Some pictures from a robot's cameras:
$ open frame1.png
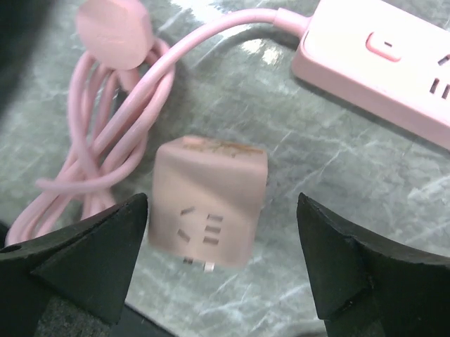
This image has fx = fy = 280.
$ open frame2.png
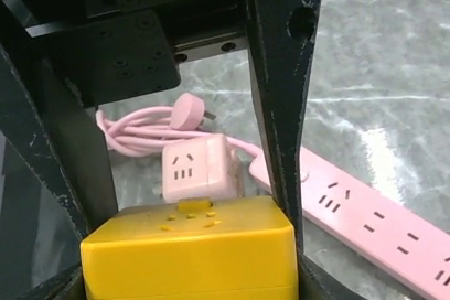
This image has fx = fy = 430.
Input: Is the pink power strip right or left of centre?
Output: right
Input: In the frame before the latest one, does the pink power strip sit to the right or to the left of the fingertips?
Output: right
